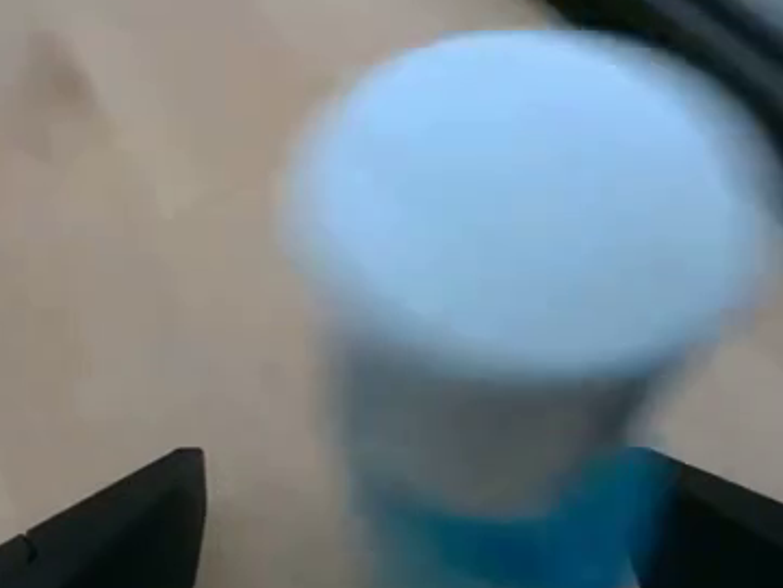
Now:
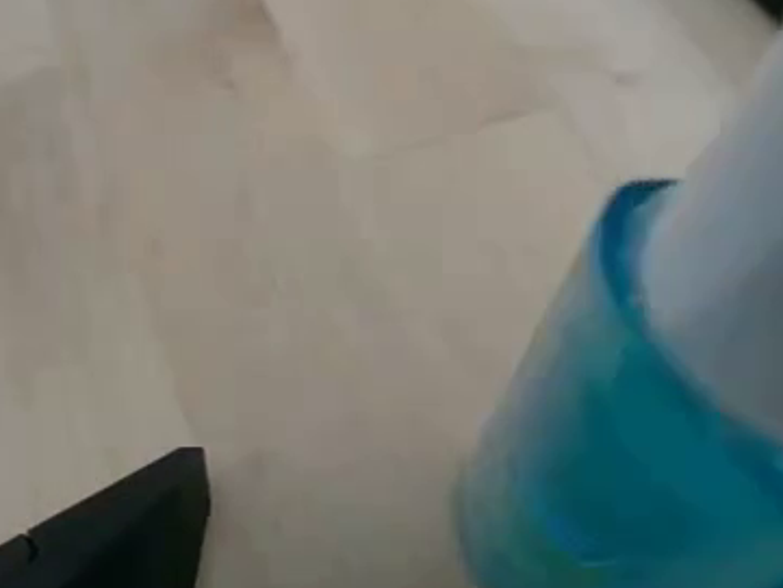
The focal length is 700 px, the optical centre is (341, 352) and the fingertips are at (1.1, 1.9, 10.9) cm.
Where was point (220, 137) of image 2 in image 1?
[39, 207]
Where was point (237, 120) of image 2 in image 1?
[54, 187]
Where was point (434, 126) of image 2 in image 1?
[243, 171]
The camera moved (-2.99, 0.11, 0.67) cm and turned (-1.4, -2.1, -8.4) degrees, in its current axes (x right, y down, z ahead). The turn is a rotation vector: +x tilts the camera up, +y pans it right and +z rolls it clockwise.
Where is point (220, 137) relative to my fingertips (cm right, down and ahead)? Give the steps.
In image 1: (39, 207)
Lens distortion: small
Without the rotation = (39, 207) rotated by (1.4, 2.1, 8.4) degrees = (92, 151)
Disparity in x = 92 − 220 = -128 px
Pixels from centre = 92 − 341 = -249 px
Depth = (focal length × move right − pixels from centre × move ahead) / disparity = (700 × (-2.99) − (-249) × 0.67) / (-128) = (-2093 − (-166.83)) / (-128) = -1926.17 / (-128) = 15.0 cm
Right of the camera = (x − centre x) × depth / focal length = (220 − 341) × 15.0 / 700 = -2.6 cm
Down from the camera = (y − centre y) × depth / focal length = (137 − 352) × 15.0 / 700 = -4.6 cm
From the fingertips = (right, down, depth) − fingertips = (-2.6, -4.6, 15.0) − (1.1, 1.9, 10.9) = (-3.7, -6.5, 4.1) cm
If I closed now, would that point be between the fingertips? no
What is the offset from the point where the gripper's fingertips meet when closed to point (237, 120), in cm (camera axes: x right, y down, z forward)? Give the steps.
In image 1: (54, 187)
Lens distortion: small
Without the rotation = (54, 187) rotated by (1.4, 2.1, 8.4) degrees = (110, 133)
Disparity in x = 110 − 237 = -127 px
Pixels from centre = 110 − 341 = -231 px
Depth = (focal length × move right − pixels from centre × move ahead) / disparity = (700 × (-2.99) − (-231) × 0.67) / (-127) = (-2093 − (-154.77)) / (-127) = -1938.23 / (-127) = 15.3 cm
Right of the camera = (x − centre x) × depth / focal length = (237 − 341) × 15.3 / 700 = -2.3 cm
Down from the camera = (y − centre y) × depth / focal length = (120 − 352) × 15.3 / 700 = -5.1 cm
From the fingertips = (right, down, depth) − fingertips = (-2.3, -5.1, 15.3) − (1.1, 1.9, 10.9) = (-3.4, -7.0, 4.4) cm
If I closed now, would that point be between the fingertips? no
